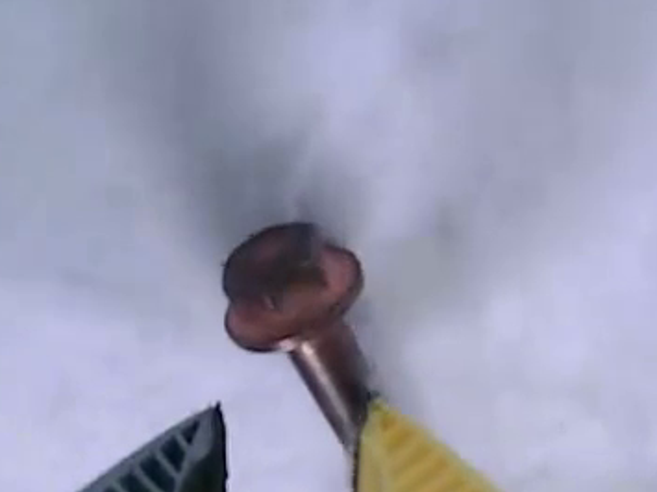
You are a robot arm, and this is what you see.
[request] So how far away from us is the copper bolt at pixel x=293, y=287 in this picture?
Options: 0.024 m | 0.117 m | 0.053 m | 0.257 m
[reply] 0.117 m
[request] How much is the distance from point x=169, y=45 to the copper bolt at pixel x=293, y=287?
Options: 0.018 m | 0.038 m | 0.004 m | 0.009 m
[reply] 0.038 m
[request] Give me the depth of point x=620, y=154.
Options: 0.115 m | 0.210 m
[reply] 0.115 m
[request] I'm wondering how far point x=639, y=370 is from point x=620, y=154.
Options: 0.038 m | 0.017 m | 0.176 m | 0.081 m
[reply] 0.038 m
